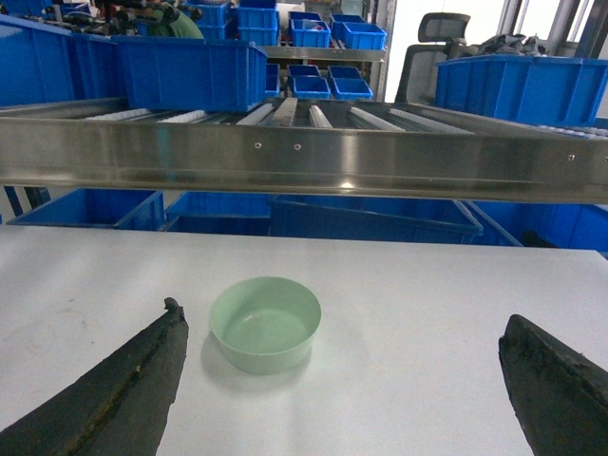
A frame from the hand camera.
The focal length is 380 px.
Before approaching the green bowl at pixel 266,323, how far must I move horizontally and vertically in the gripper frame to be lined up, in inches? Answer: It's 2.6 in left and 9.7 in down in the gripper's frame.
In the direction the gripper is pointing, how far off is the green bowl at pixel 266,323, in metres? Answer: That'd be 0.264 m.
